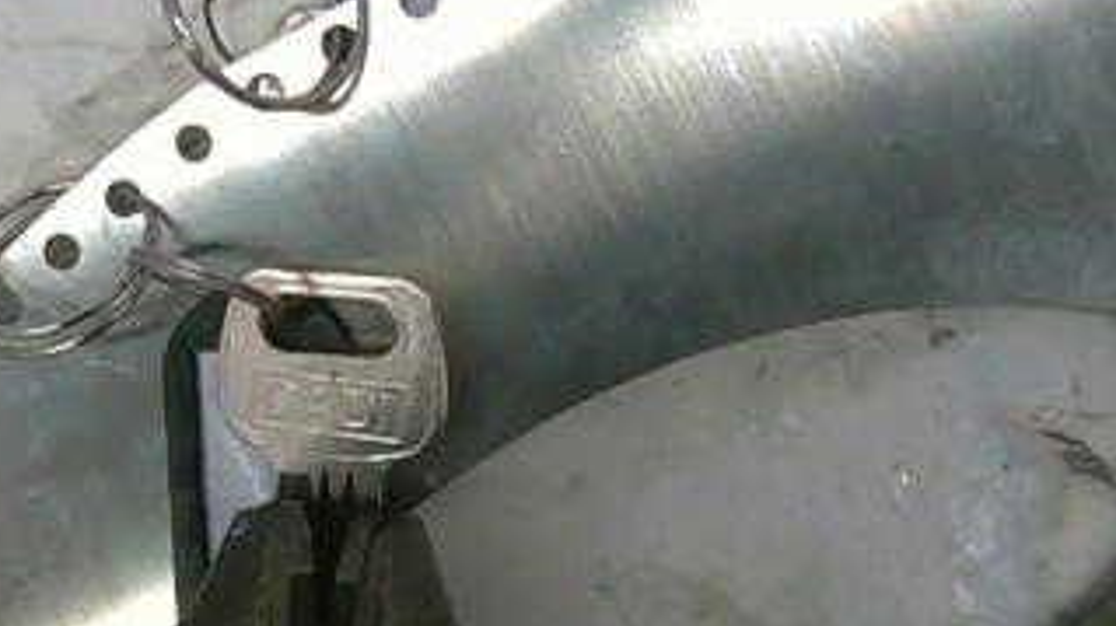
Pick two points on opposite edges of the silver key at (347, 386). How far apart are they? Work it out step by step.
Physical size ≈ 2.4 cm
Endpoints: (222, 386), (446, 386)
Size in the image = 446 − 222 = 224 px
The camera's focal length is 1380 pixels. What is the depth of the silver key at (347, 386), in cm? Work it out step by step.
Distance = focal length × physical size / size in the image = 1380 × 2.4 / 224 = 14.8 cm
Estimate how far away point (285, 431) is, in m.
0.15
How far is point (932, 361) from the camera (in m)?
0.14
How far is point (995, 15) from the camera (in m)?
0.13
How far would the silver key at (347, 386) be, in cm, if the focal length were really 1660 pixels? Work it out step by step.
Distance = focal length × physical size / size in the image = 1660 × 2.4 / 224 = 17.8 cm
